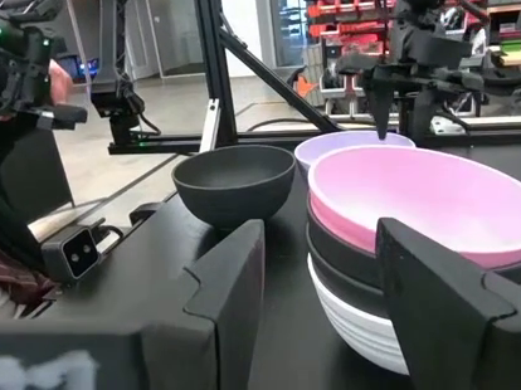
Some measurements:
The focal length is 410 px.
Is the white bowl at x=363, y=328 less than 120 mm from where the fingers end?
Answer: Nope
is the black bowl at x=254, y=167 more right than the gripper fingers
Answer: Nope
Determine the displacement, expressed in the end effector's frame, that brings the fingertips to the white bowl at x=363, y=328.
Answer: The hand-frame displacement from the fingertips to the white bowl at x=363, y=328 is 3.7 cm right, 11.5 cm down and 9.1 cm forward.
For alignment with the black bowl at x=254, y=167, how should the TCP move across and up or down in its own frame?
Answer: The gripper should go 4.5 cm left and 13.7 cm down.
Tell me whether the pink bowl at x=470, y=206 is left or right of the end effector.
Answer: My answer: right.
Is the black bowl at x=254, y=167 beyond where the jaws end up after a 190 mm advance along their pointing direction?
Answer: Yep
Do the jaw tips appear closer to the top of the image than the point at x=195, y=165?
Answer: Nope.
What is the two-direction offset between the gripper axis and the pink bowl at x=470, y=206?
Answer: In the tool frame, pointing the fingers straight at the pink bowl at x=470, y=206 calls for a shift of 13.0 cm right and 7.8 cm down.
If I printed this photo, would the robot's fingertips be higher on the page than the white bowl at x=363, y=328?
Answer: Yep.
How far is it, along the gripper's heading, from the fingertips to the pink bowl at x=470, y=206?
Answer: It's 17.5 cm.
